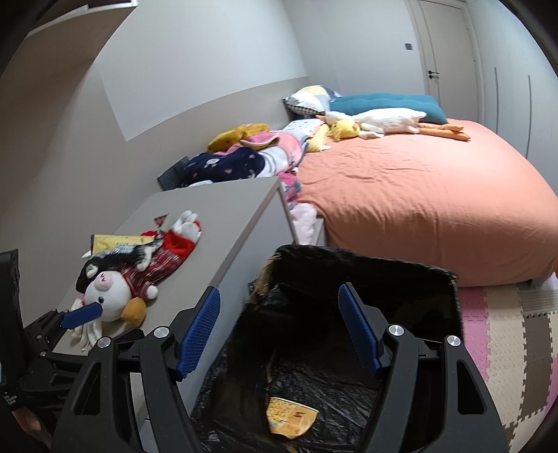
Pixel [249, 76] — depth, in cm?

111.6 cm

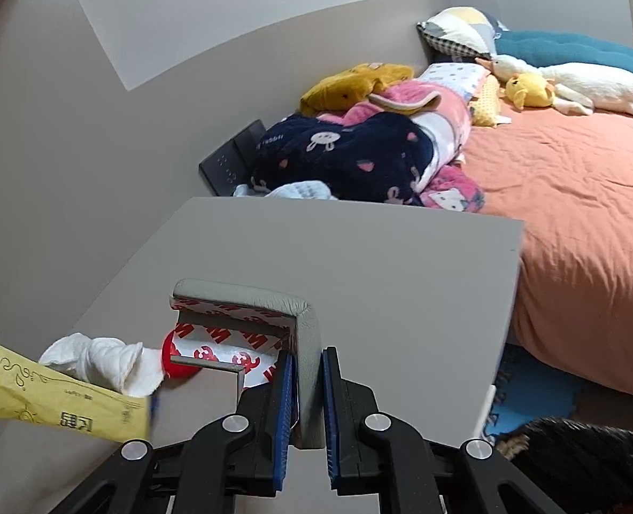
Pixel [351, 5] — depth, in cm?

81.2 cm

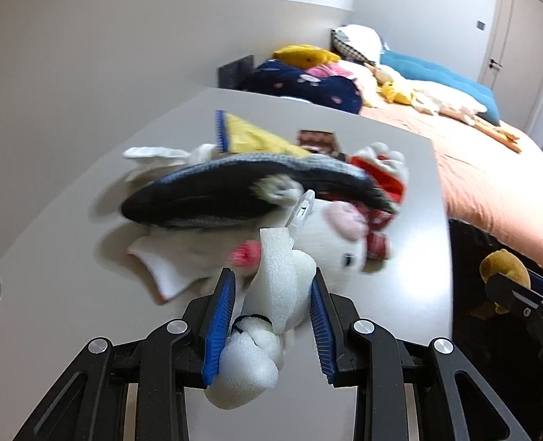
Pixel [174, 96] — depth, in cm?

45.9 cm

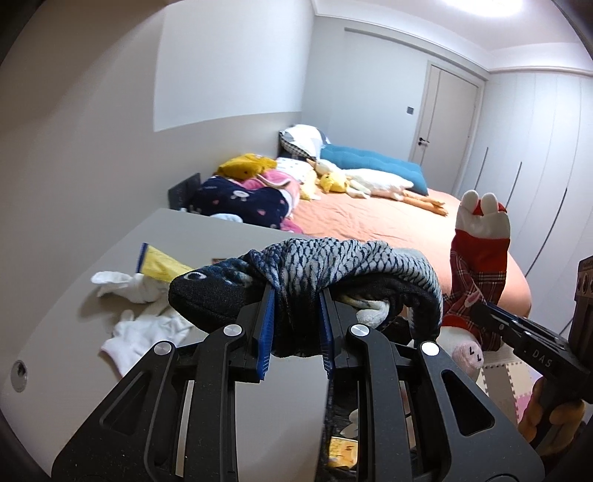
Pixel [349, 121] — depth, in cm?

265.2 cm

